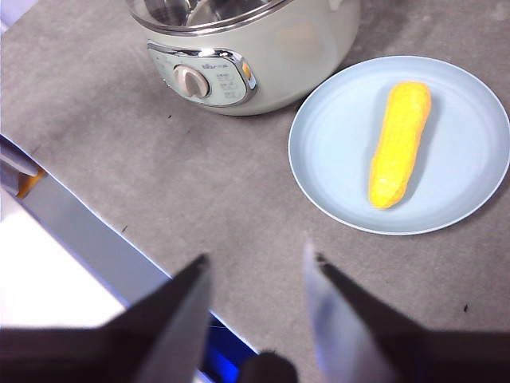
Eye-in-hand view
(1) If I poke the corn on its right side, will it slide toward the centre of the photo?
Solution: yes
(2) With x increasing rightward, is the step dx from the image centre to the corn positive?
Solution: yes
